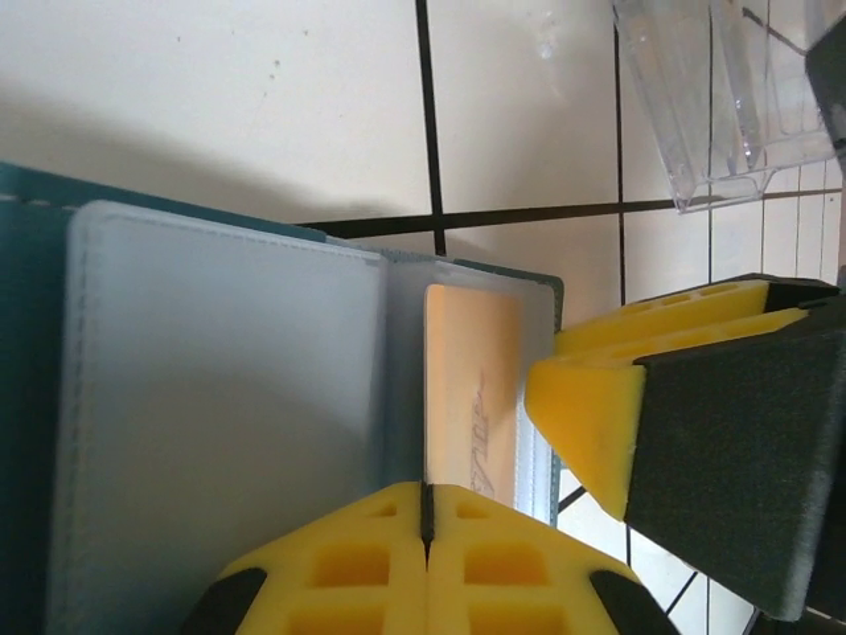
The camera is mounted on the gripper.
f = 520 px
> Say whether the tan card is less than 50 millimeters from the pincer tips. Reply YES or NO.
YES.
